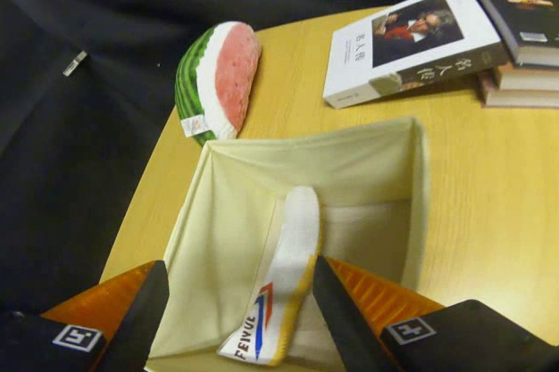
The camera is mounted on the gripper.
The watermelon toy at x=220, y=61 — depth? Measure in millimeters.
508 millimeters.
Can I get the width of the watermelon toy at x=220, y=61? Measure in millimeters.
140 millimeters.
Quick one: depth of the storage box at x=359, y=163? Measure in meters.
0.244 meters.
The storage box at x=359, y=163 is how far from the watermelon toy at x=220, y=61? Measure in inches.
14.2 inches.
